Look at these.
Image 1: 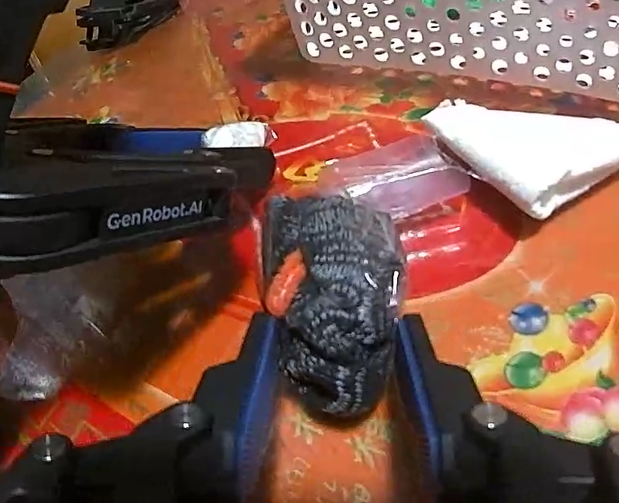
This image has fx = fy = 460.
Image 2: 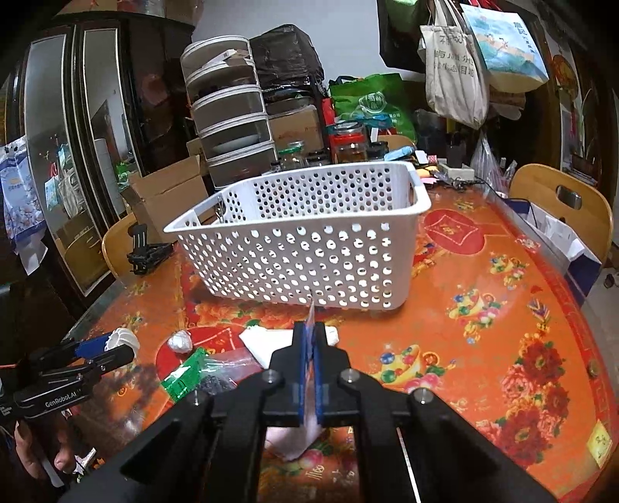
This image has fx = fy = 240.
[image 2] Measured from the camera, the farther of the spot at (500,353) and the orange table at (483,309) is the orange table at (483,309).
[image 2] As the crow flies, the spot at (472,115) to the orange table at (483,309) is 0.701 metres.
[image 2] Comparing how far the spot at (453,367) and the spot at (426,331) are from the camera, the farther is the spot at (426,331).
